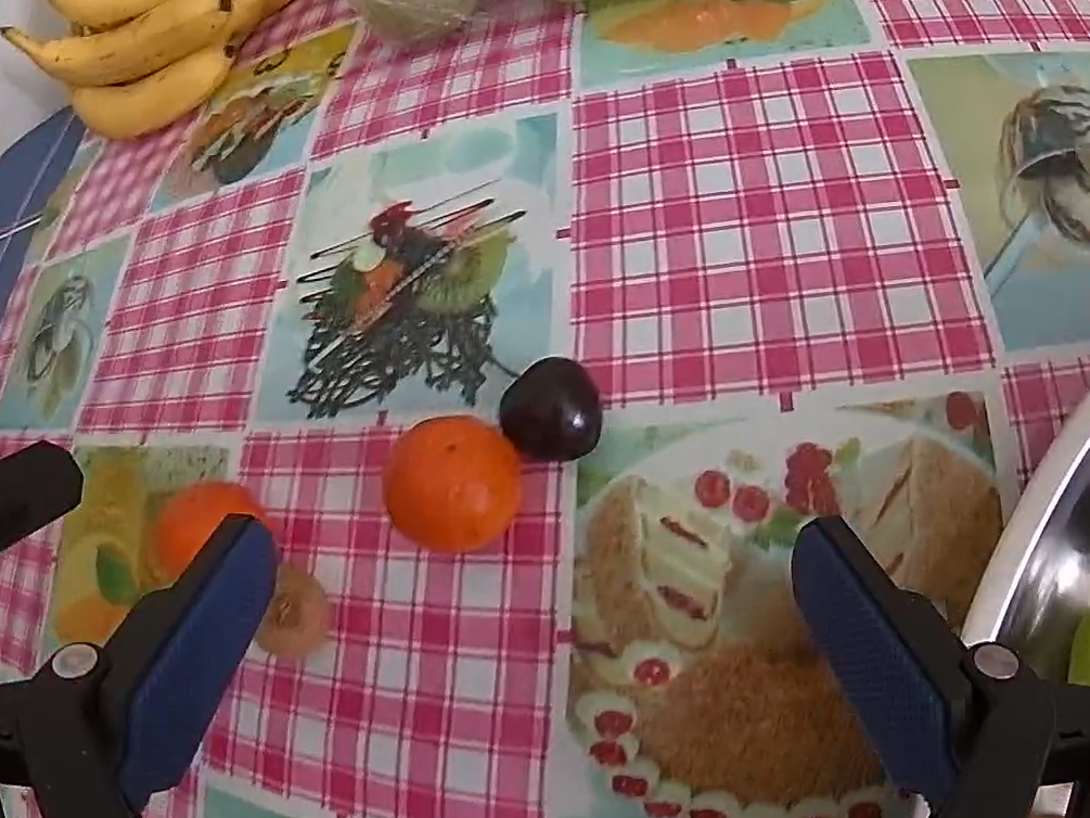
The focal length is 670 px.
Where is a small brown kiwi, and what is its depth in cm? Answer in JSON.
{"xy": [297, 608], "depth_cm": 16.4}
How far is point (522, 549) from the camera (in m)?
0.170
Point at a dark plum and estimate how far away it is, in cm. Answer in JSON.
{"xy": [552, 409], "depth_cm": 16.6}
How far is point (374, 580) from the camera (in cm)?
18.1
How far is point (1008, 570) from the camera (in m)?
0.099
